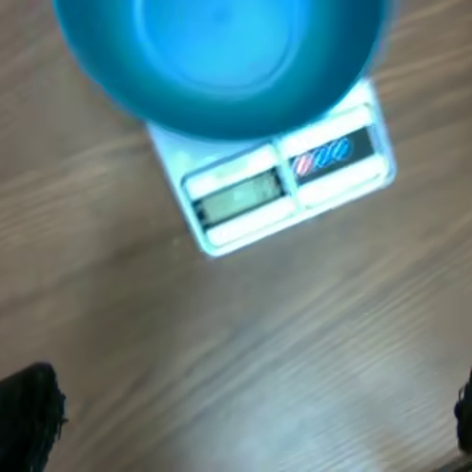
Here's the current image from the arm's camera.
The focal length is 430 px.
Compute the left/right, up/down and forward/back components of the move to the bowl near (223,59), in the hand frame. Give it in centimetres. Reply in plain English. To get to the bowl near (223,59): 3.0 centimetres left, 5.4 centimetres up and 22.5 centimetres forward.
Is the scale near (282,184) at a distance of less than 10 centimetres from the tips of the gripper fingers? No.
